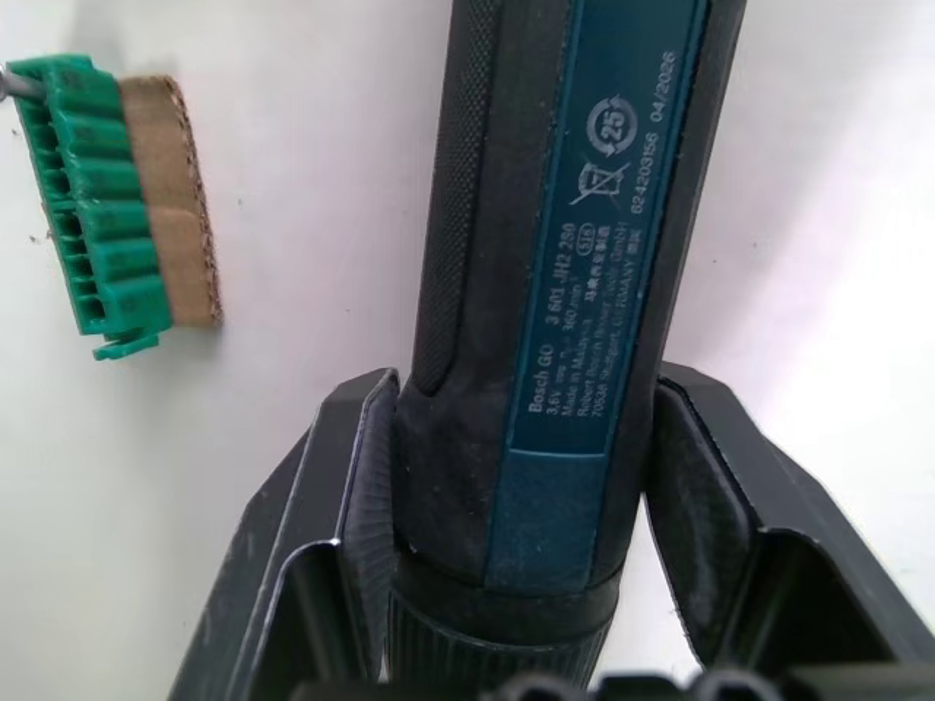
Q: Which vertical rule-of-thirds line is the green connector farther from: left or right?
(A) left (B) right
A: (B)
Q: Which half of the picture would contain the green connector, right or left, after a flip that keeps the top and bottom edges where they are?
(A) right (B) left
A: (A)
